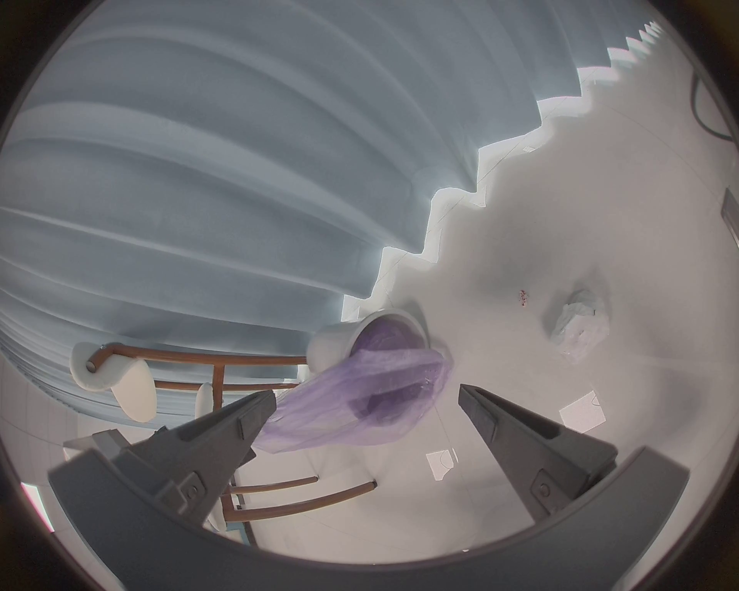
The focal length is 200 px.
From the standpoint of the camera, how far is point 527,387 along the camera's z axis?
0.276 m

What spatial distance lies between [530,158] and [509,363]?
43.1cm

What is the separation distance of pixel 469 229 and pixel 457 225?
0.036m

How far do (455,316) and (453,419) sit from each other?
21.1 centimetres

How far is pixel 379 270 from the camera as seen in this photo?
23.56 inches

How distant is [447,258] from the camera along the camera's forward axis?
455mm

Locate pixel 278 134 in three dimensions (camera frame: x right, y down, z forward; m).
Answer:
(-0.138, -0.246, 0.236)

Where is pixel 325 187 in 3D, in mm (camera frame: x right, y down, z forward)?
(-72, -180, 302)

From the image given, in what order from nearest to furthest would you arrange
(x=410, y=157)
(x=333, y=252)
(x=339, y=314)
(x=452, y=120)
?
(x=452, y=120), (x=410, y=157), (x=333, y=252), (x=339, y=314)

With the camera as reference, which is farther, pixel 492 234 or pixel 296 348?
pixel 296 348

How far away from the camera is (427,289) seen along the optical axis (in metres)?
0.479

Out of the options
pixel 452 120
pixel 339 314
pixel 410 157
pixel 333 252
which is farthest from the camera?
pixel 339 314

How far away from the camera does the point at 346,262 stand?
1.632ft

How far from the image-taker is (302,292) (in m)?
0.545

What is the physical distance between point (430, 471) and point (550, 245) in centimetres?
49.0

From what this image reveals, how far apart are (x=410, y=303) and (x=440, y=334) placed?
4.59 inches

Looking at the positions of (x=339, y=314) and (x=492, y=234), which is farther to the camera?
(x=339, y=314)

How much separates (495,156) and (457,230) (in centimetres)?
21.9

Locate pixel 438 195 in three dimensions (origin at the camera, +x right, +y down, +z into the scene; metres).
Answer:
(0.183, -0.264, 0.474)

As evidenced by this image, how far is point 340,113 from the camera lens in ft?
0.852

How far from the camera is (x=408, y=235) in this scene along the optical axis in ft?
1.426

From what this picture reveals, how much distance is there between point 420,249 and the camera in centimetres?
47.0

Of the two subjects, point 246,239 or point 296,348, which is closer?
point 246,239
